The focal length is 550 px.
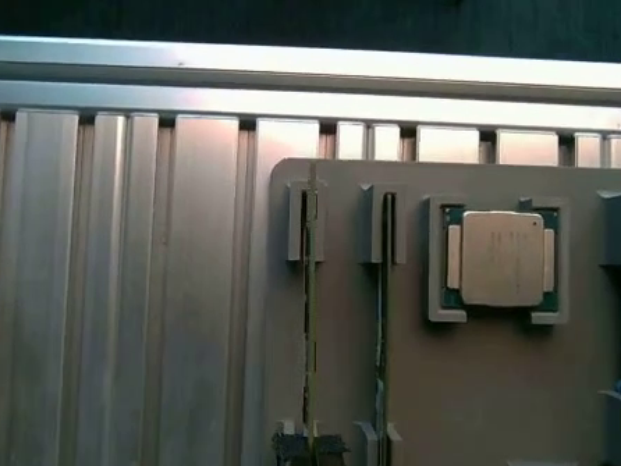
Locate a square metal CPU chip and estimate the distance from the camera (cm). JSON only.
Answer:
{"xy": [507, 260], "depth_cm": 25.1}

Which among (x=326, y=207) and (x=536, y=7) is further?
(x=536, y=7)

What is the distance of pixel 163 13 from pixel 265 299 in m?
1.003

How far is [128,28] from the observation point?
3.579 ft

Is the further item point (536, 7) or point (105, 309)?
point (536, 7)

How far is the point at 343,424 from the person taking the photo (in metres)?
0.255

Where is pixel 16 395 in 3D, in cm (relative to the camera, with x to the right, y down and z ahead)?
(-14.1, 7.8, 25.4)

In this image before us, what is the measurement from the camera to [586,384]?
0.264m

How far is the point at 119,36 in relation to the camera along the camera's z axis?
1.088m

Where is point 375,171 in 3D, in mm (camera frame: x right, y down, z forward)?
(31, -29, 266)

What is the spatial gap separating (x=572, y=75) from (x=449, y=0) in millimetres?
971

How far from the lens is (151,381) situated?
0.848 feet

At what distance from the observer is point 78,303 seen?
260mm

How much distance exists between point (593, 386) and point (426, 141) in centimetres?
14.2

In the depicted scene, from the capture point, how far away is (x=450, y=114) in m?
0.277

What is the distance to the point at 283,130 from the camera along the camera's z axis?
0.271 meters

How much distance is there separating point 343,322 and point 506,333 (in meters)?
0.077

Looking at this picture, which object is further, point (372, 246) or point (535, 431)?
point (535, 431)
